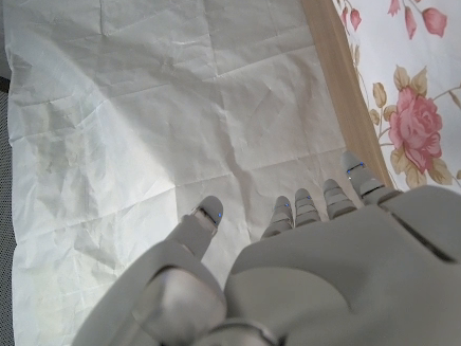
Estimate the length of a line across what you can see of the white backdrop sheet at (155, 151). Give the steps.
Actual span ~ 81.6 cm
Endpoints: (13, 155), (342, 146)
Span in pixels = sqrt((342 - 13)**2 + (155 - 146)**2) = 329 px
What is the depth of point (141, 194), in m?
0.511
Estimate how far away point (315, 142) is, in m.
0.512
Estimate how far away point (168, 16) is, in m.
0.643
